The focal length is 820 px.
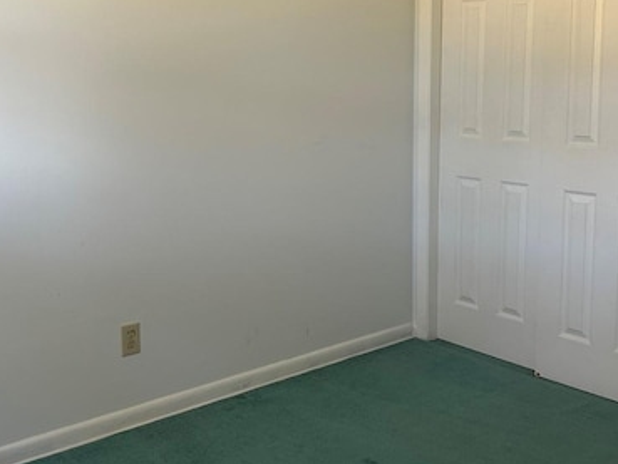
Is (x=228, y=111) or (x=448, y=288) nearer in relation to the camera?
(x=228, y=111)

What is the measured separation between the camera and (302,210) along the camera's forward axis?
10.9ft

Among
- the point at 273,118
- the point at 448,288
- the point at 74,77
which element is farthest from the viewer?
the point at 448,288

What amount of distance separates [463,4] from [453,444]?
184 cm

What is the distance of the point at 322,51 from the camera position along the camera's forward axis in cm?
328

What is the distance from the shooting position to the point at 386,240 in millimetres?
3662

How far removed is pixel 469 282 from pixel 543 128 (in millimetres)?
796

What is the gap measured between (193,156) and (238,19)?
0.54 metres

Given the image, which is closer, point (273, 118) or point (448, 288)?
point (273, 118)

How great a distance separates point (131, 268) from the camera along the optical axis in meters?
2.87

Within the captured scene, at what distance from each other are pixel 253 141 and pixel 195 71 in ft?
1.20

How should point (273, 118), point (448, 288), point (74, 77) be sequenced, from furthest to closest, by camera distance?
point (448, 288) > point (273, 118) > point (74, 77)

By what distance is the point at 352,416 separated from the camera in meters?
3.00

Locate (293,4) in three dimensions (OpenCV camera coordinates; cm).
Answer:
(-6, -89, 316)

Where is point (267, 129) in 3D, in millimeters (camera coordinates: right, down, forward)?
(-162, -397, 3158)

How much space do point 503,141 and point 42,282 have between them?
1899mm

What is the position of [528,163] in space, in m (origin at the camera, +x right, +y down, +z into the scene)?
(0.89, -0.28, 3.30)

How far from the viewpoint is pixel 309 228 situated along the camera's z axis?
11.0 ft

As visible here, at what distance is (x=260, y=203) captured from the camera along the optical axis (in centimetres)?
319

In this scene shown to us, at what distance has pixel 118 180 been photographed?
2.78 meters

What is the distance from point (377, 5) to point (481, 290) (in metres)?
1.31

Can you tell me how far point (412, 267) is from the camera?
378 cm
